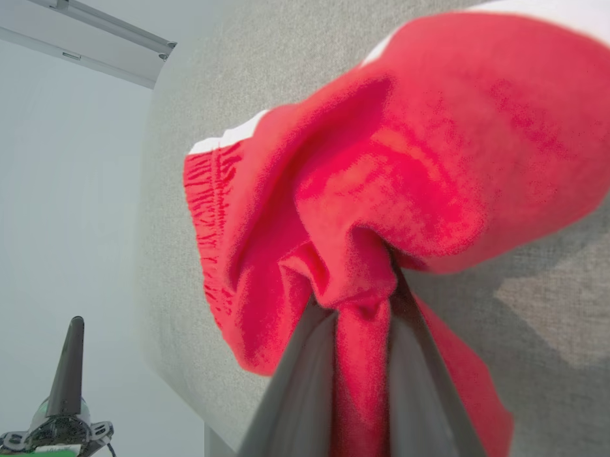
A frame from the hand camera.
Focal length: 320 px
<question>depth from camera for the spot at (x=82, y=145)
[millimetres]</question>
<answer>821</answer>
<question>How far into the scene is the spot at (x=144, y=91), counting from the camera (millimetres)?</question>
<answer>922</answer>
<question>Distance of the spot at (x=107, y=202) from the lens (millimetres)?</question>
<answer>849</answer>
